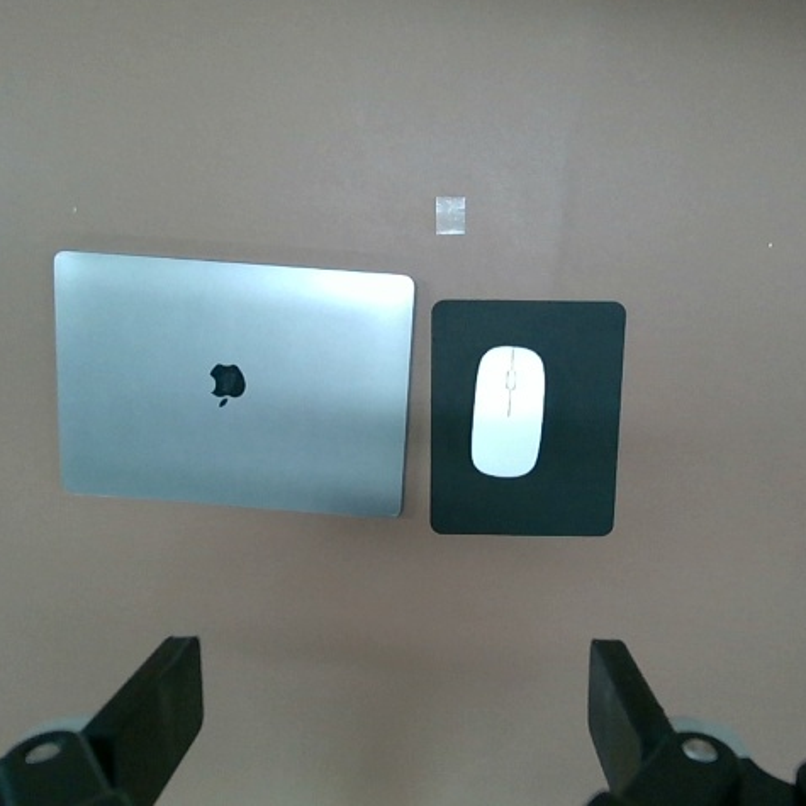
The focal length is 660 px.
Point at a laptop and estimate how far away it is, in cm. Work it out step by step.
Position in the image: (223, 382)
Opposite edges: (59, 372), (407, 396)
Span in pixels = √((407 - 59)² + (396 - 372)²) = 349 px
True span ≈ 30.5 cm
Distance from the camera = focal length × true span / span in pixels = 660 × 30.5 / 349 = 57.7 cm
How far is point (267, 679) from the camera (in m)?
0.62
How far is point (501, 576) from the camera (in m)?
0.60
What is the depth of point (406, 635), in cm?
60.9
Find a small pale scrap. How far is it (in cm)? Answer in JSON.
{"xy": [450, 204], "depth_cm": 54.2}
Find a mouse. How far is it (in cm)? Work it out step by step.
Position in the image: (509, 389)
Opposite edges: (503, 477), (513, 347)
Span in pixels = √((513 - 503)² + (477 - 347)²) = 130 px
True span ≈ 11.5 cm
Distance from the camera = focal length × true span / span in pixels = 660 × 11.5 / 130 = 58.4 cm
